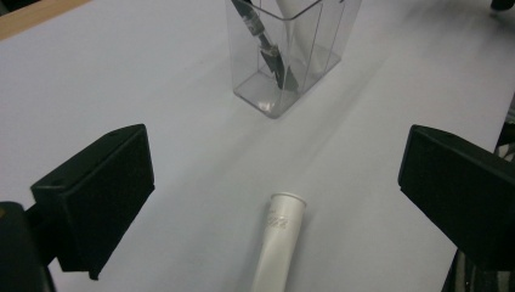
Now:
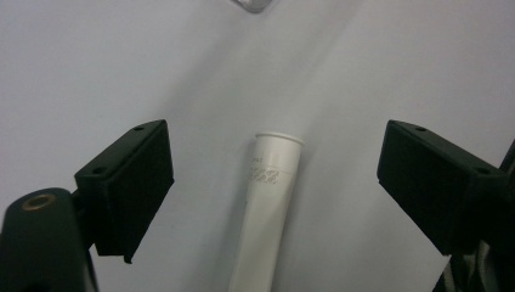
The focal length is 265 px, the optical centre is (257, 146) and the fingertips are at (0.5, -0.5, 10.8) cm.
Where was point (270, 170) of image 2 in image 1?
[282, 218]
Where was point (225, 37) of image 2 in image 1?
[251, 132]
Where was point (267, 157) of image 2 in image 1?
[280, 209]
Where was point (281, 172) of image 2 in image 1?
[290, 220]
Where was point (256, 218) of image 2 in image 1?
[270, 254]
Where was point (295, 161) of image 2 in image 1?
[300, 216]
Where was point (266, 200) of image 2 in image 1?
[278, 240]
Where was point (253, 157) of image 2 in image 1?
[269, 211]
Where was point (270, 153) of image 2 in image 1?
[282, 206]
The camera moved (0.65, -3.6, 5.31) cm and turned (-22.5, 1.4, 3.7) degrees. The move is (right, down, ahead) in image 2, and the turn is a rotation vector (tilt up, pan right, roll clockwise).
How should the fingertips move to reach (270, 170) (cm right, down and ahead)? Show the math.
Same point in image 1: (282, 218)
Lens distortion: small
Corrected for the turn = (282, 218) rotated by (22.5, -1.4, -3.7) degrees = (276, 111)
Disparity in y = 111 − 170 = -59 px
Pixels from centre = 111 − 146 = -35 px
Depth = (focal length × move down − pixels from centre × move ahead) / disparity = (265 × (-3.6) − (-35) × 5.31) / (-59) = (-954 − (-185.85)) / (-59) = -768.15 / (-59) = 13.0 cm
Right of the camera = (x − centre x) × depth / focal length = (270 − 257) × 13.0 / 265 = 0.6 cm
Down from the camera = (y − centre y) × depth / focal length = (170 − 146) × 13.0 / 265 = 1.2 cm
Offset = (right, down, depth) − fingertips = (0.6, 1.2, 13.0) − (0.5, -0.5, 10.8) = (0.1, 1.7, 2.2) cm
Between the fingers? no
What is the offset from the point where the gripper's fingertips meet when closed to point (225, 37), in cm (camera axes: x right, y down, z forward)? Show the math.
Same point in image 1: (251, 132)
Lens distortion: small, but the point shifts too little to triangulate reliably
Depth ≈ 17.1 cm
Right of the camera = (x − centre x) × depth / focal length = (225 − 257) × 17.1 / 265 = -2.1 cm
Down from the camera = (y − centre y) × depth / focal length = (37 − 146) × 17.1 / 265 = -7.0 cm
Offset = (right, down, depth) − fingertips = (-2.1, -7.0, 17.1) − (0.5, -0.5, 10.8) = (-2.6, -6.5, 6.3) cm
Between the fingers? no
